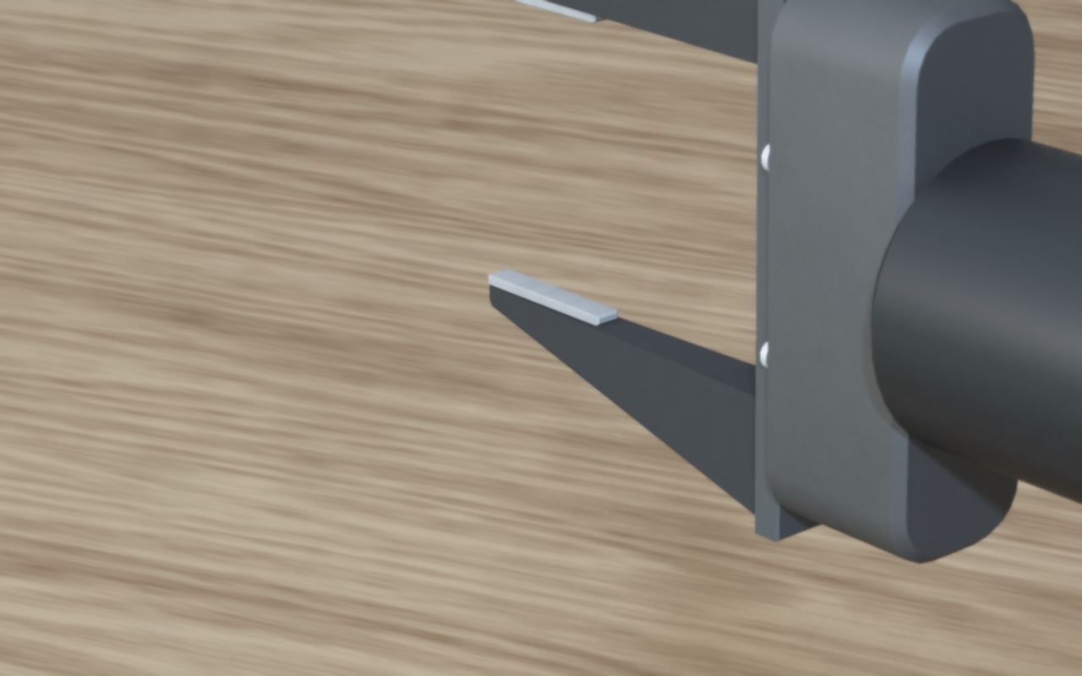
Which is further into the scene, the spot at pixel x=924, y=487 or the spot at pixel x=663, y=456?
the spot at pixel x=663, y=456
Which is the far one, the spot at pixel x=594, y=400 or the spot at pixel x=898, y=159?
the spot at pixel x=594, y=400
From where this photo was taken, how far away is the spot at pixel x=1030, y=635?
1.68 m
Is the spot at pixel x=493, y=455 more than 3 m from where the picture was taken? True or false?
false
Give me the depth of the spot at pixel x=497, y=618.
1.74 m
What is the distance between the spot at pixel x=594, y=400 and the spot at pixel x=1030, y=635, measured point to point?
0.31 m
